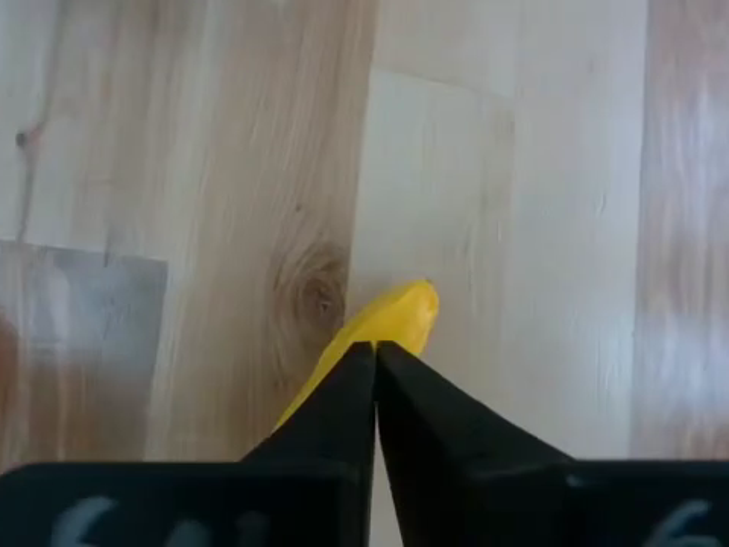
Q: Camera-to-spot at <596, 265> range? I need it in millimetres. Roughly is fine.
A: 147 mm
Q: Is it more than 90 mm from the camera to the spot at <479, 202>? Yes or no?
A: yes
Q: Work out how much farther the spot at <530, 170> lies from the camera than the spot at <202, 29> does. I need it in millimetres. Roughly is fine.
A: 25 mm
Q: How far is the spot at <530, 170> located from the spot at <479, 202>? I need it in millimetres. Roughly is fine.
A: 19 mm
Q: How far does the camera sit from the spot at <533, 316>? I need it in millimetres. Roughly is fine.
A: 140 mm
